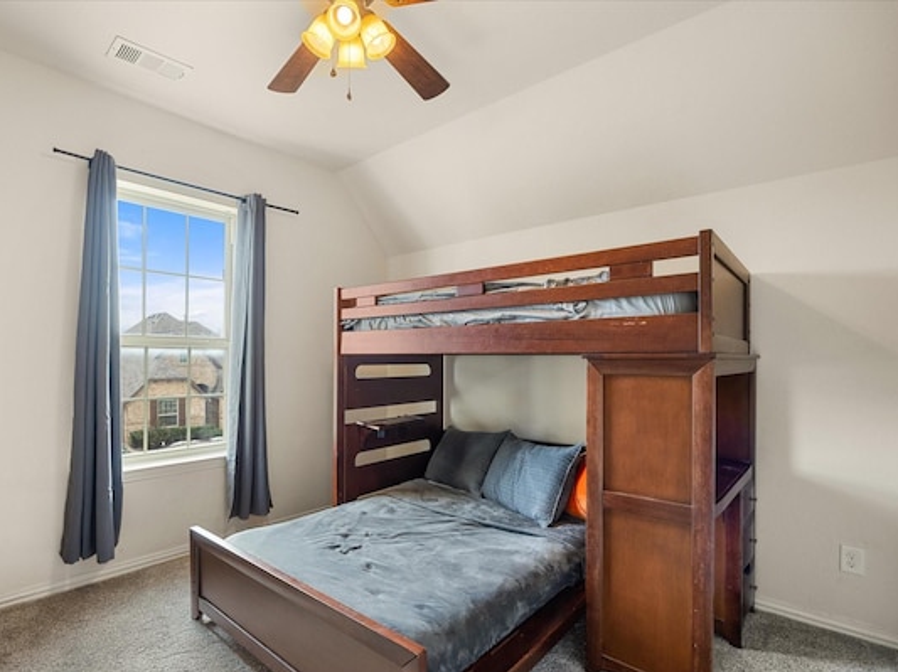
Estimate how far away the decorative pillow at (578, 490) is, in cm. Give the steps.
Opposite edges: (583, 454), (583, 519)
Physical size: about 34.7 cm
Size in pixels = 519 - 454 = 65 px
Focal length: about 490 px
Depth = focal length * physical size / size in pixels = 490 * 34.7 / 65 = 261.6 cm
